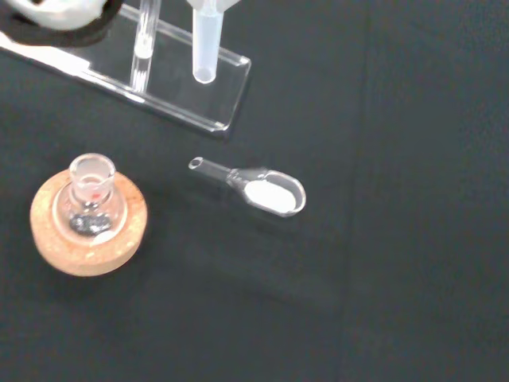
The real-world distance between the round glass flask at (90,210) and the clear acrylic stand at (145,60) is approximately 0.192 m.
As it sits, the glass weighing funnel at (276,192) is 0.023 m tall.
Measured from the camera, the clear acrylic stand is 0.464 m away.
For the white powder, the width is 0.022 m.
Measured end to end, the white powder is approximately 0.047 m.
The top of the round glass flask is 0.090 m above the table.
